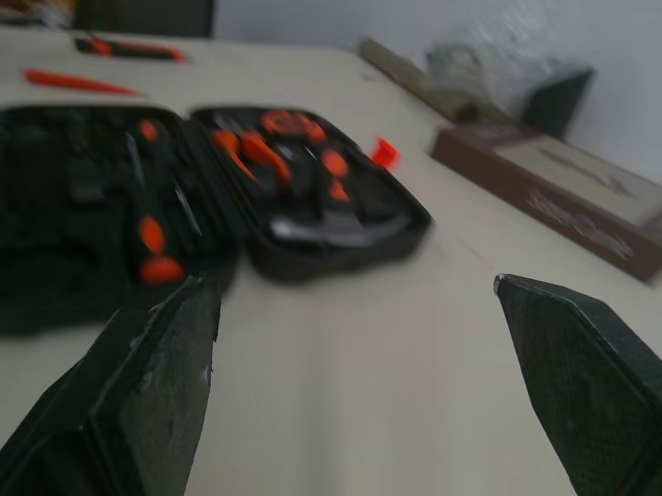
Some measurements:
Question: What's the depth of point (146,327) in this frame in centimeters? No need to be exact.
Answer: About 7 centimetres

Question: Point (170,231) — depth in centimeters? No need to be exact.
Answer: About 25 centimetres

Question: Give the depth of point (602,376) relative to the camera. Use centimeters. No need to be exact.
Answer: About 6 centimetres

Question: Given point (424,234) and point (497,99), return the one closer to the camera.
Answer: Point (424,234)

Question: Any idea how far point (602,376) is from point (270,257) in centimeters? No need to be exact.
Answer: About 20 centimetres

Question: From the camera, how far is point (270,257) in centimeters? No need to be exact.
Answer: About 25 centimetres

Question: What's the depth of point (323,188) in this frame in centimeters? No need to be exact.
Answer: About 31 centimetres

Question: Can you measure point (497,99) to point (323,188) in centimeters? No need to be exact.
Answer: About 32 centimetres

